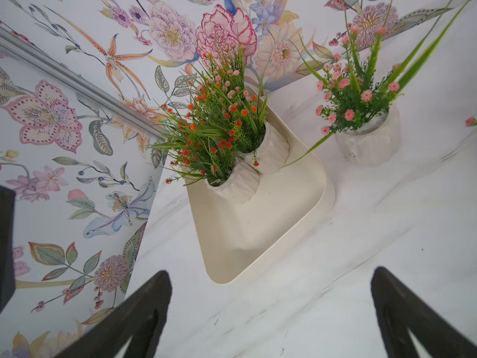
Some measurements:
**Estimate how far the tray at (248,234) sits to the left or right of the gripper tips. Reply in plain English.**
Roughly 4.4 centimeters left.

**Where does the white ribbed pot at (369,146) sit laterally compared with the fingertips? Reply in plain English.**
It comes to 14.3 centimeters right.

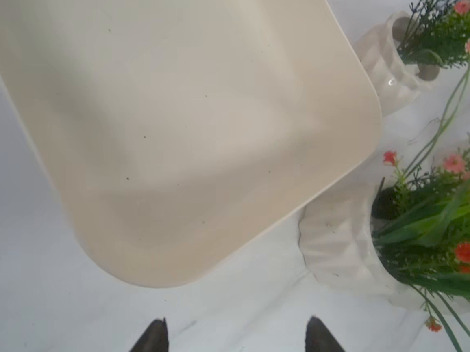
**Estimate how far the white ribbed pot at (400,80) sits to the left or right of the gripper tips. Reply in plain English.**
Roughly 16.3 centimeters right.

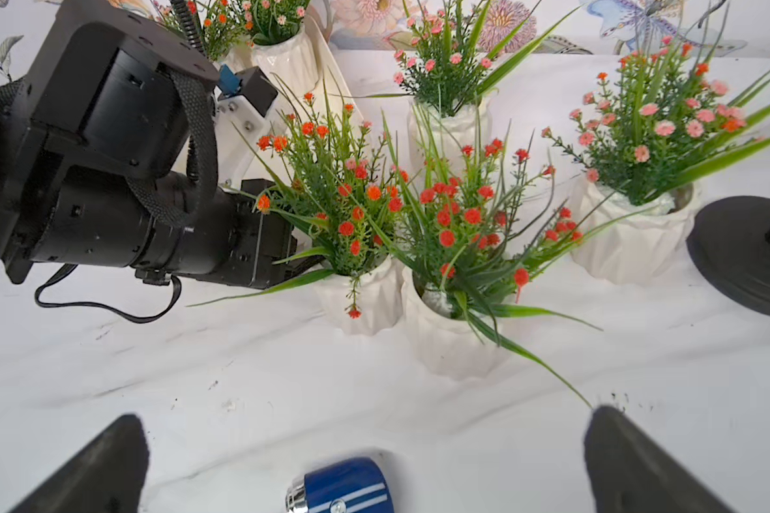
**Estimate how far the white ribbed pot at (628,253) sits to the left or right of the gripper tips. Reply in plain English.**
Roughly 22.0 centimeters right.

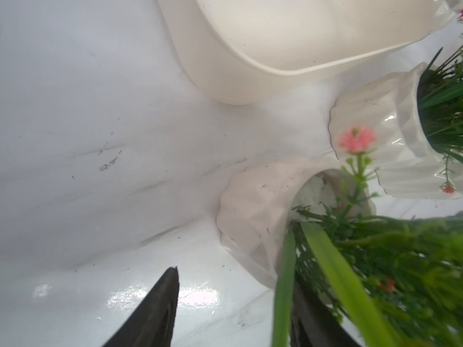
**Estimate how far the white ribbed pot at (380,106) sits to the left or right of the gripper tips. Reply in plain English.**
Roughly 13.7 centimeters right.

